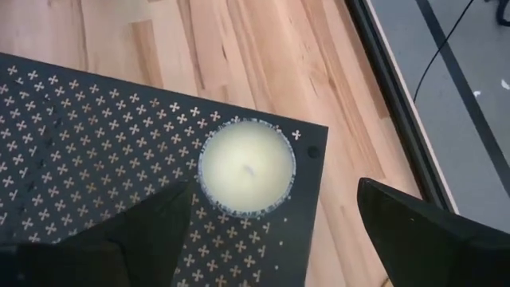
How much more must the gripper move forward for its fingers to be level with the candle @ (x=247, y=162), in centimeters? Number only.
5
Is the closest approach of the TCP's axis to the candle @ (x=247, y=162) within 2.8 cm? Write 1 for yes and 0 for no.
1
